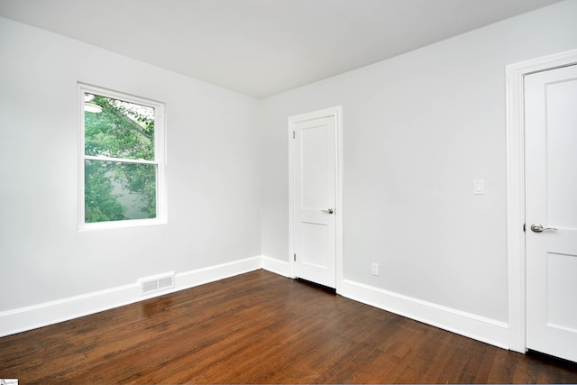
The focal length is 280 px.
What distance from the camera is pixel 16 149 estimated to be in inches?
99.7

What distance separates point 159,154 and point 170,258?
1.32 m

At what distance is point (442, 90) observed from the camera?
2.72 metres

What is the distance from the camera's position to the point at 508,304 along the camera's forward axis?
235 cm

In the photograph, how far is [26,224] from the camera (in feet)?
8.47

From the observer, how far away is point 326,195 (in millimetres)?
3725

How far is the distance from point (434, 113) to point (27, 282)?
4182mm

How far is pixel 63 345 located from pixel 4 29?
2789mm

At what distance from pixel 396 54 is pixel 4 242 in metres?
4.18

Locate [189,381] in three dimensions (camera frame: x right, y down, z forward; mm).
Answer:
(-678, 1301, 1920)

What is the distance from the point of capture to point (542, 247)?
7.31 ft

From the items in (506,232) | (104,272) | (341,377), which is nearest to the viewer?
(341,377)

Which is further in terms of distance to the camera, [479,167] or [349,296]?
[349,296]

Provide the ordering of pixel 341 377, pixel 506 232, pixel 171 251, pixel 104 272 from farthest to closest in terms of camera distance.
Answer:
pixel 171 251 > pixel 104 272 > pixel 506 232 > pixel 341 377

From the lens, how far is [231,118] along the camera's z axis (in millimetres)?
4227

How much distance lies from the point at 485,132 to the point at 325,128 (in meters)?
1.78

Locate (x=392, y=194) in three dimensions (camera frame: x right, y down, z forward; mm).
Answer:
(1147, 20, 3078)

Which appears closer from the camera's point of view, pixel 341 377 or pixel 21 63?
pixel 341 377

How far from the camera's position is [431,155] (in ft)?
9.19

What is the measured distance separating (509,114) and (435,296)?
1.77m

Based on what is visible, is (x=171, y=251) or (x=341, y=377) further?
(x=171, y=251)

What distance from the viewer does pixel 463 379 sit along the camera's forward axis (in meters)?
1.94

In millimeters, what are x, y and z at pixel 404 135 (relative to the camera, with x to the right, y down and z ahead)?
(1236, -606, 2982)
